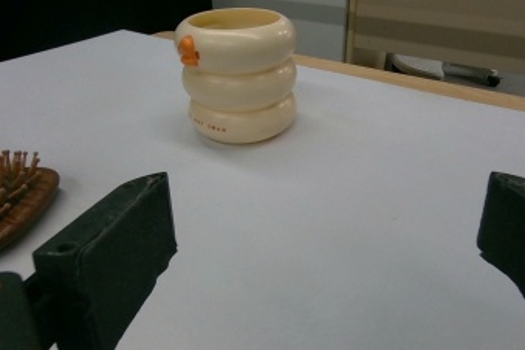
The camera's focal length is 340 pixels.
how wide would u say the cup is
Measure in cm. 9.4 cm, roughly.
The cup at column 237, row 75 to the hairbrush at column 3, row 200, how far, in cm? About 17.7 cm.
